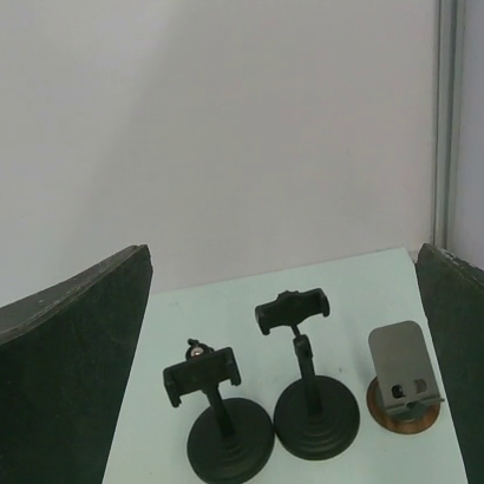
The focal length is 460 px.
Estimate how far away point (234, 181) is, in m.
0.745
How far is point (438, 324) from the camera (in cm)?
13.1
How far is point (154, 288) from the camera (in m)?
0.842
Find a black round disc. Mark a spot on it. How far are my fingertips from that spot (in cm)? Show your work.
Where the fingertips would meet: at (282, 256), depth ≈ 14.9 cm
Black round disc: at (313, 437), depth ≈ 55.8 cm
Ahead = object depth − fingertip depth = 55.8 − 14.9 = 40.9 cm
Right of the fingertips ≈ 3.4 cm
Down from the fingertips ≈ 26.7 cm
Straight-line distance = √(ahead² + right² + down²) = √(40.9² + 3.4² + 26.7²) = 49.0 cm
